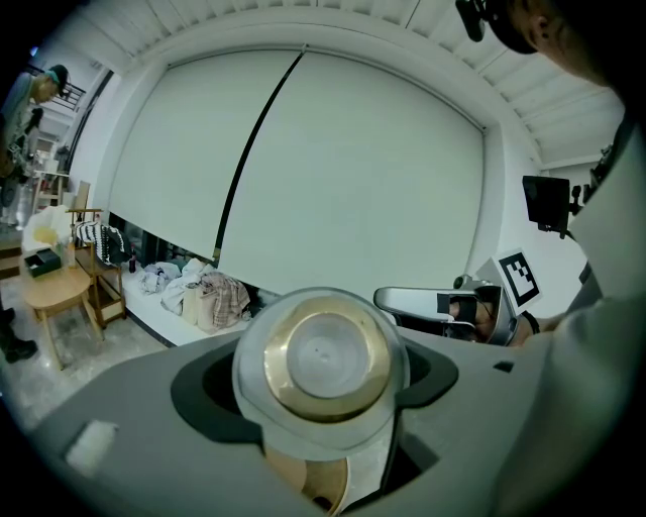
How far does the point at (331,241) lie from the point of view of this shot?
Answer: The point at (331,241) sits about 893mm away.
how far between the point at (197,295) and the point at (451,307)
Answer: Approximately 993mm.
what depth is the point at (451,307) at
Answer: I'd say 111mm.
